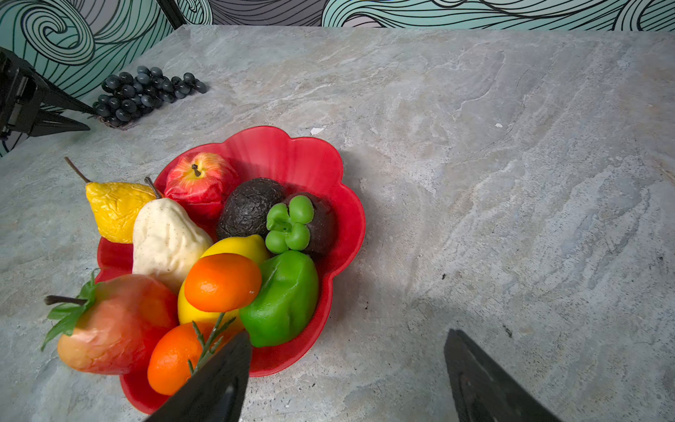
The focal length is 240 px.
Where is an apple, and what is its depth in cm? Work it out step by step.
Position in the image: (202, 179)
Opposite edges: (177, 163), (223, 201)
Size in the image = √((223 − 177)² + (201 − 163)²) = 60 px
True size ≈ 5.6 cm
Distance from the camera = focal length × true size / size in the image = 240 × 5.6 / 60 = 22.4 cm
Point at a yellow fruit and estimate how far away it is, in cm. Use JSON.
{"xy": [247, 247], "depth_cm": 20.0}
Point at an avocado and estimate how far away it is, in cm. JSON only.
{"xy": [254, 197], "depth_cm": 22.2}
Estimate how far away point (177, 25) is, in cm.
68.3
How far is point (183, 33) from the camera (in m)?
0.628
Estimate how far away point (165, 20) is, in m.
0.666
